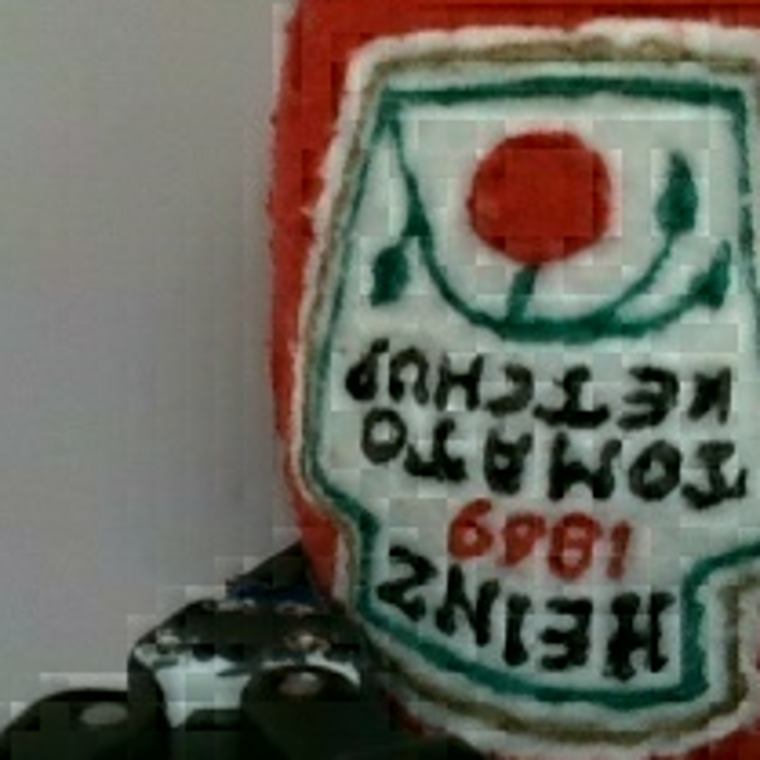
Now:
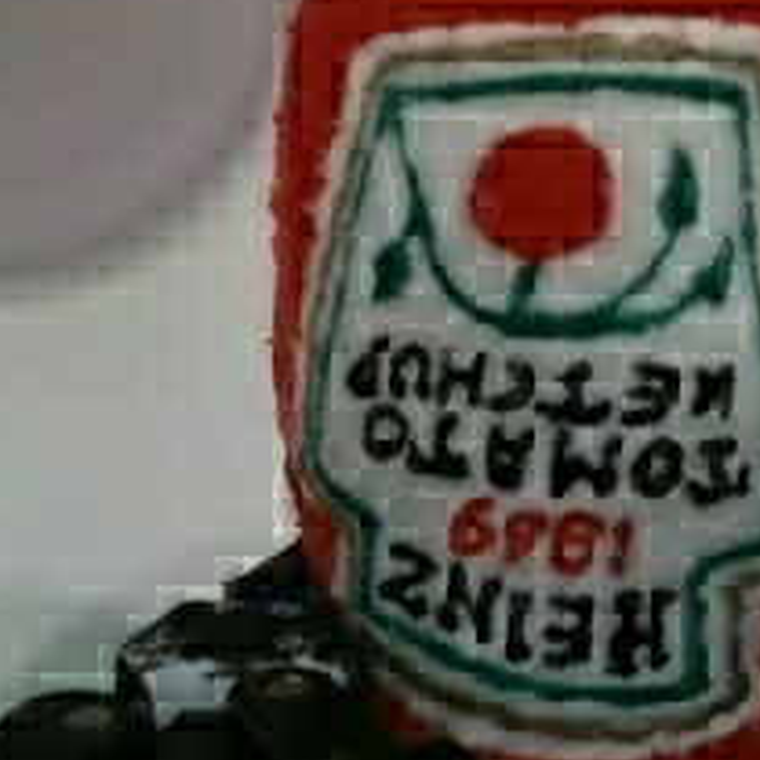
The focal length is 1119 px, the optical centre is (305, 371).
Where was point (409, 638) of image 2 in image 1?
moved
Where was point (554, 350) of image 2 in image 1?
moved
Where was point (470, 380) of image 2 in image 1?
moved
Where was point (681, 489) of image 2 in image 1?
moved
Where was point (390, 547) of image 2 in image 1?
moved
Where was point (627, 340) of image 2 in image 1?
moved
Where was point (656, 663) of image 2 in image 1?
moved
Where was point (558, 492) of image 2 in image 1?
moved
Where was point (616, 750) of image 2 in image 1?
moved
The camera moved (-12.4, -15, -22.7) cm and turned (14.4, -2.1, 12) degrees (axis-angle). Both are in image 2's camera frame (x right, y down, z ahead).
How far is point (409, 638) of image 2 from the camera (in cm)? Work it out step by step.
Match in image 1: it moved, so can't triangulate
Depth by eye ≈ 13.2 cm
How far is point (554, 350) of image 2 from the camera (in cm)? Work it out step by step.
Match in image 1: it moved, so can't triangulate
Depth by eye ≈ 13.1 cm
